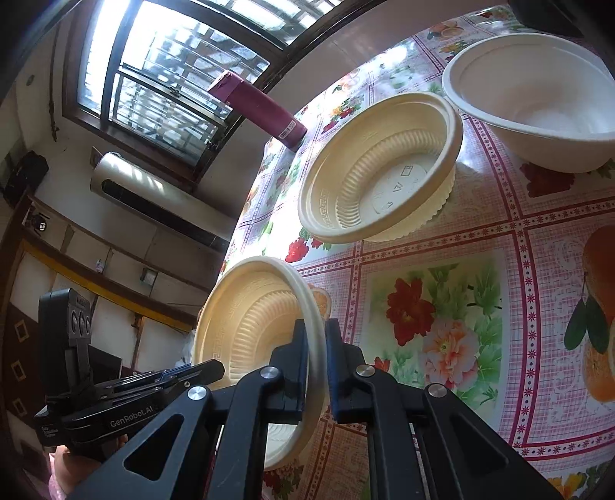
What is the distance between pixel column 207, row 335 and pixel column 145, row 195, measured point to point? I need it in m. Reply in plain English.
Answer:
From pixel column 207, row 335 to pixel column 145, row 195 it is 1.789 m.
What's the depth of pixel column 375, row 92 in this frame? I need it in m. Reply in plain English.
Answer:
Seen from the camera, pixel column 375, row 92 lies at a depth of 0.285 m.
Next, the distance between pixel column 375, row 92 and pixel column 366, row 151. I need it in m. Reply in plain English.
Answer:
The distance from pixel column 375, row 92 to pixel column 366, row 151 is 0.184 m.
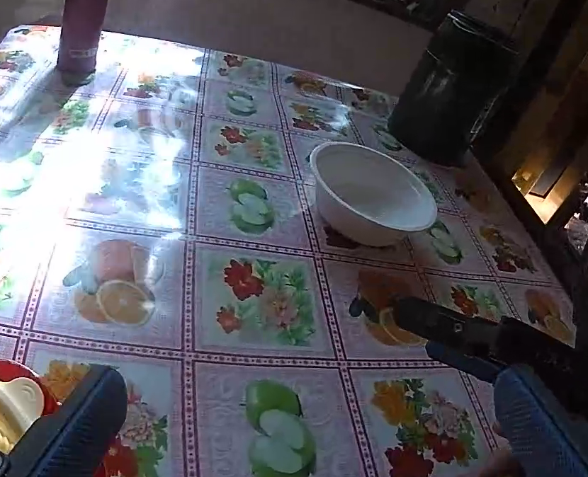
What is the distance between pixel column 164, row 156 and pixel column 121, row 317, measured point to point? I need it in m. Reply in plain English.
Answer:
From pixel column 164, row 156 to pixel column 121, row 317 it is 0.221 m.
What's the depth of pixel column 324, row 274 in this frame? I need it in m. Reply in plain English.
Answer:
Seen from the camera, pixel column 324, row 274 lies at a depth of 0.411 m.
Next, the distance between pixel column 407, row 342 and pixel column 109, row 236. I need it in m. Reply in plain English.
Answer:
The distance from pixel column 407, row 342 to pixel column 109, row 236 is 0.282 m.
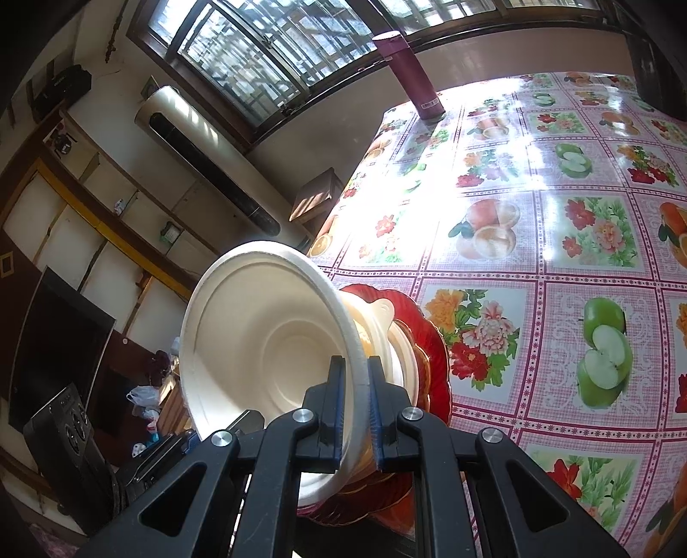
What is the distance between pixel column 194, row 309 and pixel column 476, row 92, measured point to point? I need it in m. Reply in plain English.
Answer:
From pixel column 194, row 309 to pixel column 476, row 92 it is 0.684 m.
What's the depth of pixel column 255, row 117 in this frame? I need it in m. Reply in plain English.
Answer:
Seen from the camera, pixel column 255, row 117 lies at a depth of 1.589 m.
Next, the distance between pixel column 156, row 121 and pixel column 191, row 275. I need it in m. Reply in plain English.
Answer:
The distance from pixel column 156, row 121 to pixel column 191, row 275 is 1.174 m.
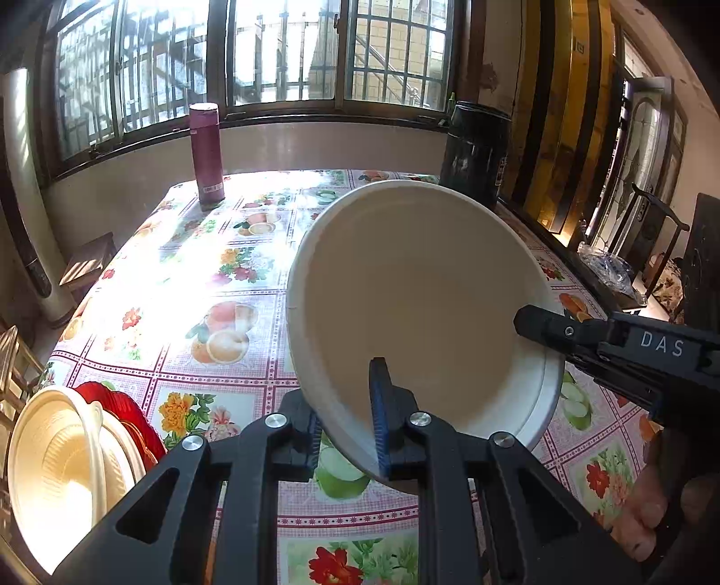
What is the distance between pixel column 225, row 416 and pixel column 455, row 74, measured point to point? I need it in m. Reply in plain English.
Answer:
From pixel column 225, row 416 to pixel column 455, row 74 it is 1.665 m.
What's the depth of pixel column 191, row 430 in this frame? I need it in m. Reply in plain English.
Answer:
Seen from the camera, pixel column 191, row 430 lies at a depth of 0.187 m.
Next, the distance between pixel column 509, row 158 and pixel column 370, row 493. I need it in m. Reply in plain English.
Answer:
The distance from pixel column 509, row 158 to pixel column 370, row 493 is 1.618 m.
